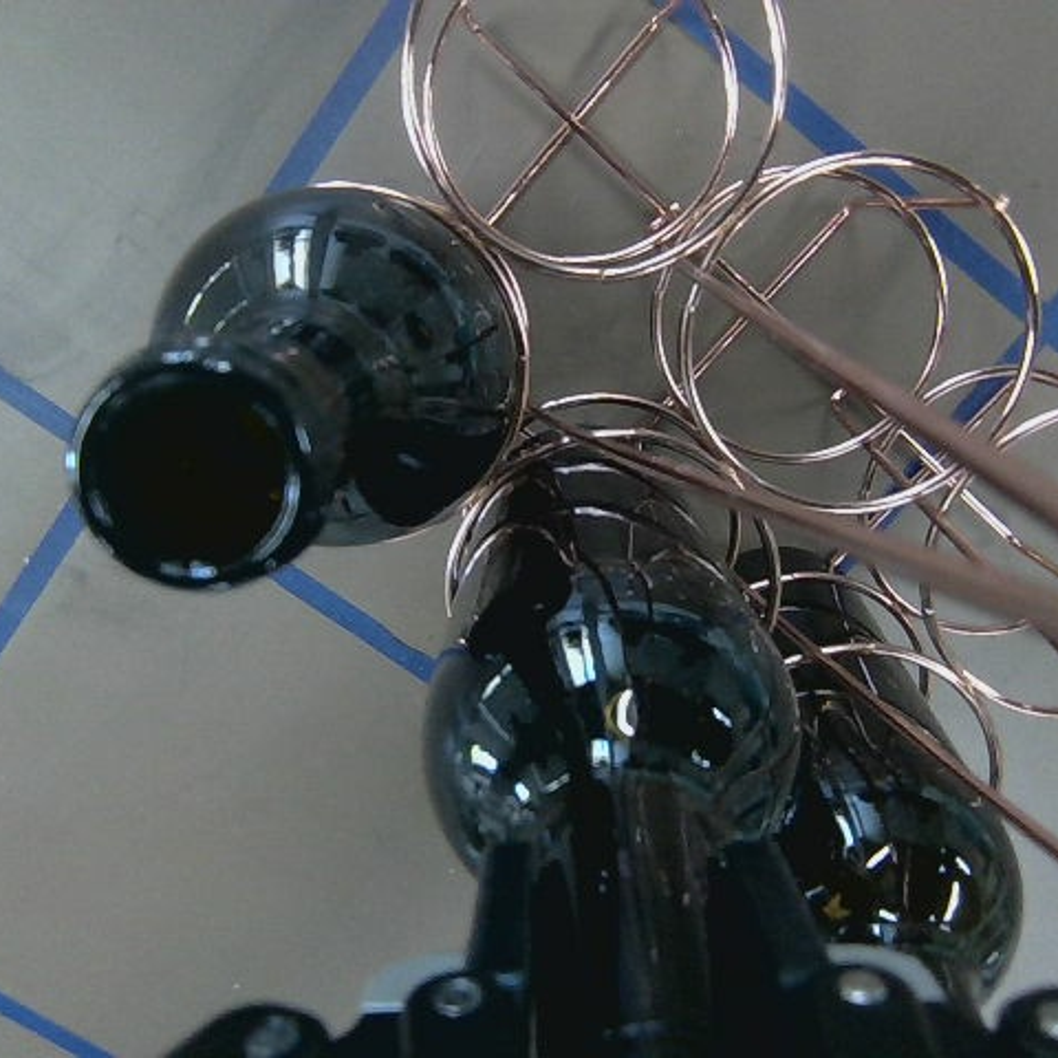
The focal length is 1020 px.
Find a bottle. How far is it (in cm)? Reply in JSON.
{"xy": [320, 391], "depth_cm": 12.5}
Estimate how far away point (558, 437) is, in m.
0.320
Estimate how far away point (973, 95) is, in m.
0.335
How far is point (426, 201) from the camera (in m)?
0.341
